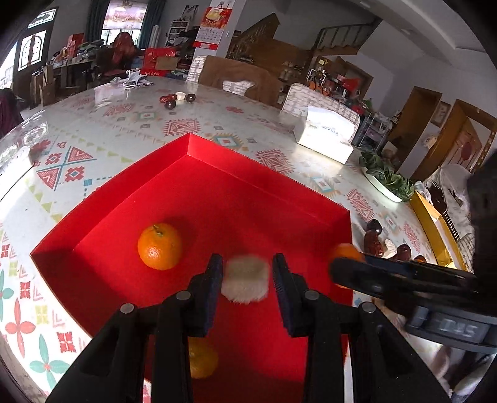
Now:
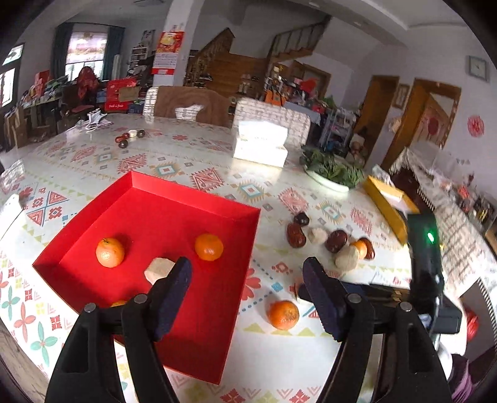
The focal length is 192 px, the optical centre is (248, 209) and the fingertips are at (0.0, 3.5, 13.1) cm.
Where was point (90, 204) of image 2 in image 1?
[130, 167]
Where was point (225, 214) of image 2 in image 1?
[309, 209]
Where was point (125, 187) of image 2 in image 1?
[179, 153]
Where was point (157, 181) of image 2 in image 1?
[224, 153]
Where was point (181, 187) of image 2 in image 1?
[258, 165]
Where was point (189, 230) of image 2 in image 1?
[264, 223]
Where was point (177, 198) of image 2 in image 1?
[249, 178]
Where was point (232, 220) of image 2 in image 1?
[318, 218]
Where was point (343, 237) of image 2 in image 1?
[408, 253]
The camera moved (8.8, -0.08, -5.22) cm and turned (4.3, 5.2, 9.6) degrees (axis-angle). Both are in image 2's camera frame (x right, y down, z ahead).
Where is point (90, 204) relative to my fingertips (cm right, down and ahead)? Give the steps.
Same point in image 1: (130, 167)
Lens distortion: too large to triangulate
Depth by eye ≈ 20.1 cm
Right of the camera ≈ -22.2 cm
Down from the camera ≈ -0.7 cm
From the fingertips = (right, down, depth) - fingertips = (-22.2, -0.7, 20.1) - (0.0, 3.5, 13.1) = (-22.2, -4.2, 7.0) cm
Would closing now pinch that exact spot? no
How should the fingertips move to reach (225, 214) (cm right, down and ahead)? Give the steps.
Same point in image 1: (309, 209)
Lens distortion: small
Without the rotation = (309, 209) rotated by (-4.3, -5.2, -9.6) degrees = (291, 215)
Disparity in x = 291 - 225 = 66 px
Pixels from centre = 291 - 248 = 43 px
Depth = (focal length * move right - pixels from centre * move ahead) / disparity = (192 * 8.8 - 43 * (-5.22)) / 66 = (1689.6 - (-224.46)) / 66 = 1914.06 / 66 = 29.0 cm
Right of the camera = (x - centre x) * depth / focal length = (225 - 248) * 29.0 / 192 = -3.5 cm
Down from the camera = (y - centre y) * depth / focal length = (214 - 209) * 29.0 / 192 = 0.8 cm
From the fingertips = (right, down, depth) - fingertips = (-3.5, 0.8, 29.0) - (0.0, 3.5, 13.1) = (-3.5, -2.7, 15.9) cm
Would closing now pinch that exact spot? no
